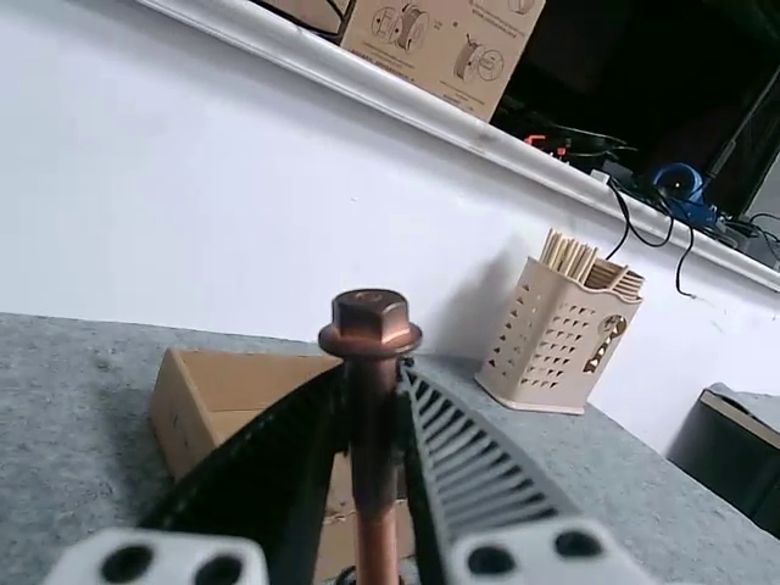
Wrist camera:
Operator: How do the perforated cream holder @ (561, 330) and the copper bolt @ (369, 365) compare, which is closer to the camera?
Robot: the copper bolt
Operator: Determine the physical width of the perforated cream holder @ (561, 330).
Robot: 13.9 cm
